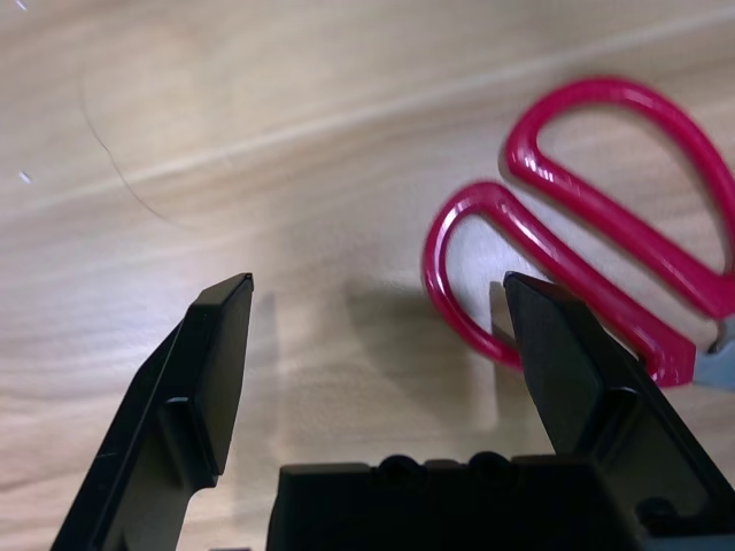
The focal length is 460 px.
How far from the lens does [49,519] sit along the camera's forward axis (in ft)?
0.547

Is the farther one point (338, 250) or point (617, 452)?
point (338, 250)

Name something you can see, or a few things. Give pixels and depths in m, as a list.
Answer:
- scissors (627, 231): 0.133 m

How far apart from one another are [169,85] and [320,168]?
7.0 cm

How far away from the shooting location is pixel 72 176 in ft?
0.579

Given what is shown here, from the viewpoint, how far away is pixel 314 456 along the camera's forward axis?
15.0 cm

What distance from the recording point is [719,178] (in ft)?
0.430

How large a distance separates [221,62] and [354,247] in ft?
0.282

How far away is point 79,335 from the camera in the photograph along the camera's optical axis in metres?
0.168

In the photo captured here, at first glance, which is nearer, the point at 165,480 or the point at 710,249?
the point at 165,480

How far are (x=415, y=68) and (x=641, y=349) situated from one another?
11.4cm

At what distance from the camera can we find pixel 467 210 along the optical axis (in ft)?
0.464

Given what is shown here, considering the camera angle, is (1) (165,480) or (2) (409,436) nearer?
(1) (165,480)

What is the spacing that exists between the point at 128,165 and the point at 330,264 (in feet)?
0.294

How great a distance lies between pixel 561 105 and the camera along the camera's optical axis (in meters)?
0.138

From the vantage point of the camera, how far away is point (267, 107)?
0.522 ft

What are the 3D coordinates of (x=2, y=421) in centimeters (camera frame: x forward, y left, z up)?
(17.3, 14.1, -5.6)

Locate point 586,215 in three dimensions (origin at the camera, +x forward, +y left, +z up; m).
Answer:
(0.137, -0.067, 0.019)
